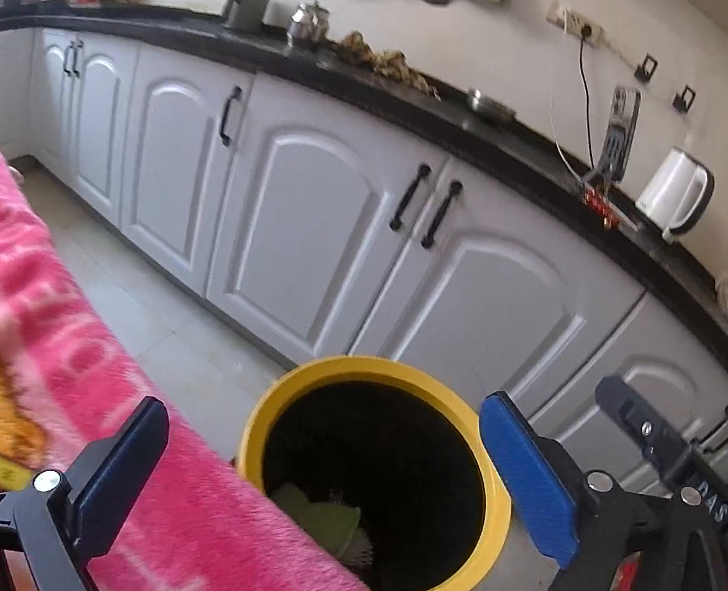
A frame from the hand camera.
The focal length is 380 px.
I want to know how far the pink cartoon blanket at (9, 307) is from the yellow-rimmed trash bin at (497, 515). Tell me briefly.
Straight line: 48.0 cm.
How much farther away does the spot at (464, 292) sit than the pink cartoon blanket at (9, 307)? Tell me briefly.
Roughly 44.2 cm.
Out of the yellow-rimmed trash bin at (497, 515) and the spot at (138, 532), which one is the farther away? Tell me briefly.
The yellow-rimmed trash bin at (497, 515) lies farther out.
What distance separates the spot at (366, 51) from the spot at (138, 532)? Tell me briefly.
approx 109.0 cm
